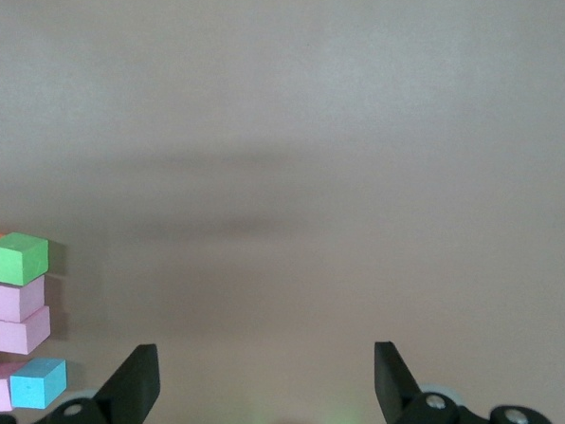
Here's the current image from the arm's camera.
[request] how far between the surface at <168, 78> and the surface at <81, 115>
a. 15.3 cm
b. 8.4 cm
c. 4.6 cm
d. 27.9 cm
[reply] a
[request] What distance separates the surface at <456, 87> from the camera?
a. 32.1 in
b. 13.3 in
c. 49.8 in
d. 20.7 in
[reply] d
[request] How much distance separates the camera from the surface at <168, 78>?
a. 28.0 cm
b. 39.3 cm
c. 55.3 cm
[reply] c
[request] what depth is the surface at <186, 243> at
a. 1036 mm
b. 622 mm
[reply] b
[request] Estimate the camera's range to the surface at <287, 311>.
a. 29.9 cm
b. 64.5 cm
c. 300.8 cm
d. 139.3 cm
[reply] b
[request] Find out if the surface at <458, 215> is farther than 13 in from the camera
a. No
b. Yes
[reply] b
